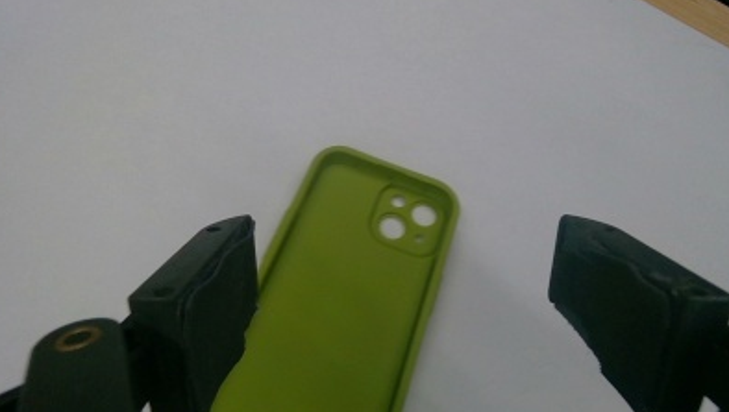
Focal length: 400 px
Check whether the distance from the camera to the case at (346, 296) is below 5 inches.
no

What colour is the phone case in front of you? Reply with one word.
Green

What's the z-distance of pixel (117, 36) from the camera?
9.2 inches

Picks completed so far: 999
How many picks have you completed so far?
I have completed 999 picks so far.

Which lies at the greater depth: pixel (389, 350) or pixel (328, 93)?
pixel (328, 93)

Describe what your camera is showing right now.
A phone case with camera cutouts is lying on a pale surface, with my gripper's fingers reaching in from either side.

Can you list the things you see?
I see a phone case, a white surface and the two dark fingers of my gripper.

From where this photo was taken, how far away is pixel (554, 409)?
6.6 inches

